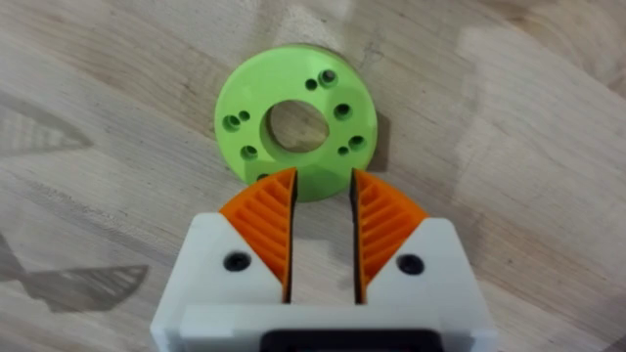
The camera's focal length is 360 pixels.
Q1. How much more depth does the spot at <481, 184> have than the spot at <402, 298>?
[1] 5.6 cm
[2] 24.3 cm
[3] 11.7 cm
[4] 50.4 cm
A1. [3] 11.7 cm

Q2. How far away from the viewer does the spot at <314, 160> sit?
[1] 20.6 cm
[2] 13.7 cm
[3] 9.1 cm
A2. [1] 20.6 cm

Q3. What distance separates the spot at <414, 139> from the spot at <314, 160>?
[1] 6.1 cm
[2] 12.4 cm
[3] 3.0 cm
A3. [1] 6.1 cm

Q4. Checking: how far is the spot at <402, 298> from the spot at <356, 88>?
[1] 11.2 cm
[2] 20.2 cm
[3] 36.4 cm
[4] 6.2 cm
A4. [1] 11.2 cm

